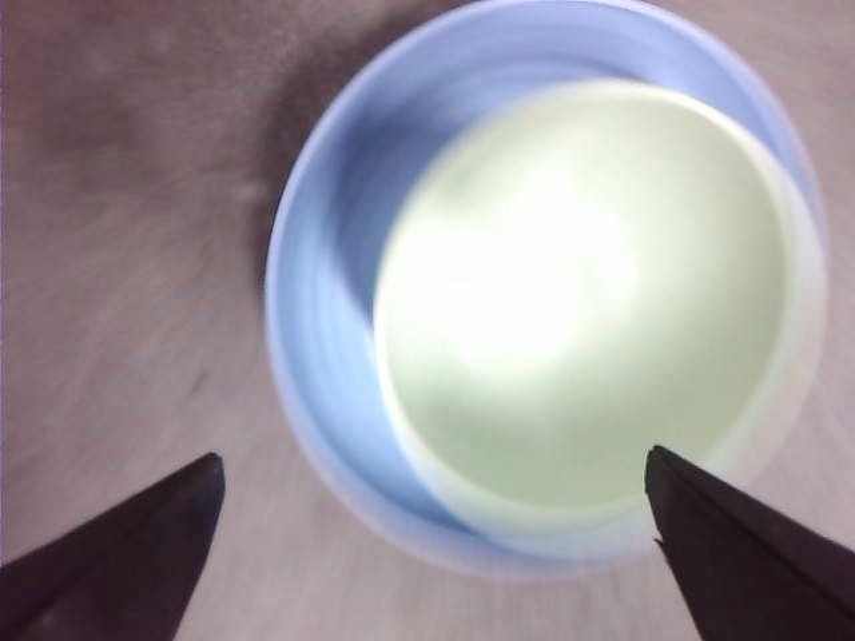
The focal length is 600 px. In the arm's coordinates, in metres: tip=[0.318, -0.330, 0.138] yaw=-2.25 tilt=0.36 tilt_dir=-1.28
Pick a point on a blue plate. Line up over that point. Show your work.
Blue plate: at (485, 54)
Going straight down, the gripper lands at: (401, 410)
Gap right in the picture ≈ 0.033 m
Gap up in the picture ≈ 0.112 m
Picture right, in the arm's axes = (cos(yaw), sin(yaw)) = (cos(-2.25), sin(-2.25)) = (-0.628, -0.778)
Picture up, in the arm's axes = (-sin(yaw), cos(yaw)) = (0.778, -0.628)
Move = gap right · picture right + gap up · picture up = 0.033 · (-0.628, -0.778) + 0.112 · (0.778, -0.628) = (0.066, -0.096) m
New position = tip + move = (0.318, -0.330) + (0.066, -0.096) = (0.384, -0.426) m
Distance to move = √(0.066² + (-0.096)²) = 0.116 m
Lined up before moving (within 0.02 m)? 0.116 ≥ 0.02, so no
